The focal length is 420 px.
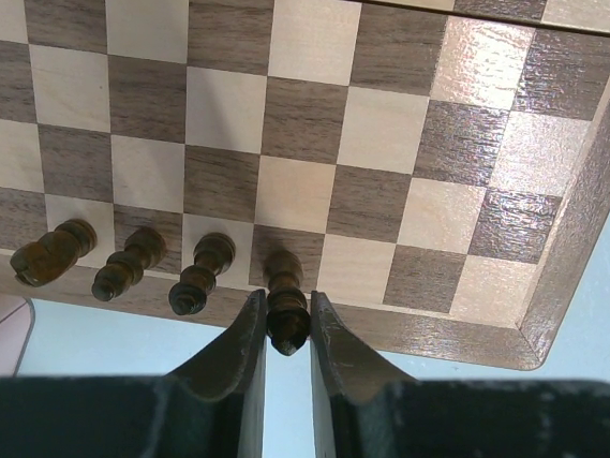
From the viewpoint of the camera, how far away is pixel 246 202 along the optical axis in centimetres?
17.4

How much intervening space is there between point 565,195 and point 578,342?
0.10m

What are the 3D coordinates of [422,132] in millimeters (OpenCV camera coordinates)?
(45, -37, 162)

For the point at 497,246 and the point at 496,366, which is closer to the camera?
the point at 497,246

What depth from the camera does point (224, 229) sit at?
179 millimetres

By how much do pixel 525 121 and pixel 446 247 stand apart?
5.6cm

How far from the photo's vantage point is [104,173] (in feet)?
0.56

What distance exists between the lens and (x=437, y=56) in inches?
5.99

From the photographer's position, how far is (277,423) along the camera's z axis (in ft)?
0.81

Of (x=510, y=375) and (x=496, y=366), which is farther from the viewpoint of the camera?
(x=496, y=366)

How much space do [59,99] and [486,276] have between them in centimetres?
19.0

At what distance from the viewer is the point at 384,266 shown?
182mm

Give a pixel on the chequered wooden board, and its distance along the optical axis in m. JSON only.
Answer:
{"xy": [431, 340], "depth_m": 0.194}

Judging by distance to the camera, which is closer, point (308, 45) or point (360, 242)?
point (308, 45)

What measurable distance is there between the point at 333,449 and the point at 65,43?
0.17 metres

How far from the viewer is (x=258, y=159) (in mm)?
168

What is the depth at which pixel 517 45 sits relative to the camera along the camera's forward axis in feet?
0.49

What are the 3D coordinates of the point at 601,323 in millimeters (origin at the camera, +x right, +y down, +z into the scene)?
(152, 48, 215)
